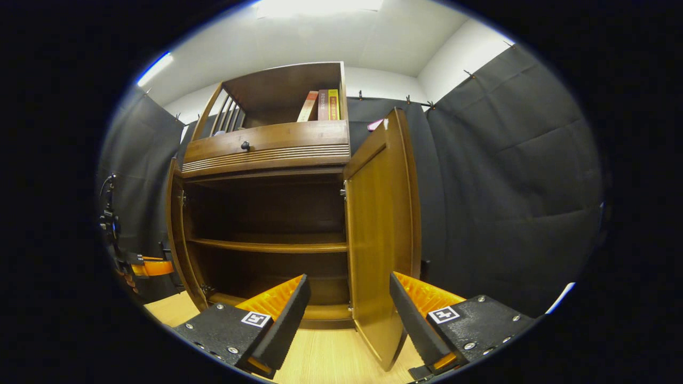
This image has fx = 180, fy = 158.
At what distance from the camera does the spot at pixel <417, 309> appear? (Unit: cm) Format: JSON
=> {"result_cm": 7.3}
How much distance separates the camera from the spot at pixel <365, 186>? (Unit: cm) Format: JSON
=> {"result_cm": 28.4}
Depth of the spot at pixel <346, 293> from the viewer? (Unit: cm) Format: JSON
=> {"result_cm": 59.4}
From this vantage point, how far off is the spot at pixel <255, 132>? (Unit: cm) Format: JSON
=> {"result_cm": 43.0}
